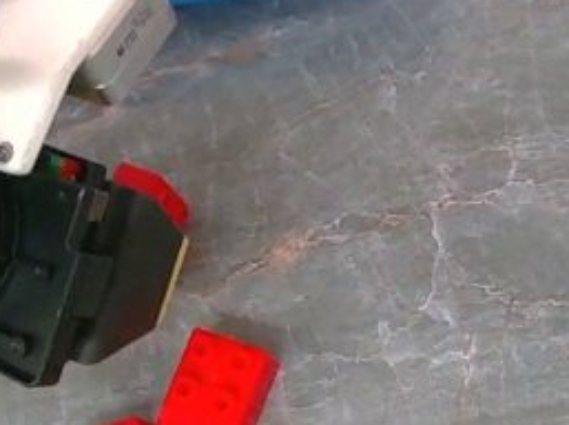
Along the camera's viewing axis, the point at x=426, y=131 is 35.8 cm out.
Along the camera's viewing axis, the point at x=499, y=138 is 34.8 cm out.
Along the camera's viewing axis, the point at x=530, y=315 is 31.8 cm out.
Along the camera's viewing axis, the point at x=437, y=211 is 34.3 cm out.
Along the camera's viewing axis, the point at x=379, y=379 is 32.4 cm out.
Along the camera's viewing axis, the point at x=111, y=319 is 28.6 cm out.
